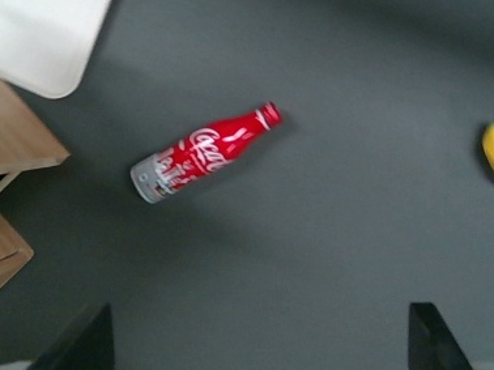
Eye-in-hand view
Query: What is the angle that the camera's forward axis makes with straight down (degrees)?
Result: 11°
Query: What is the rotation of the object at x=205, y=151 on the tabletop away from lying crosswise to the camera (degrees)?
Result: 28°
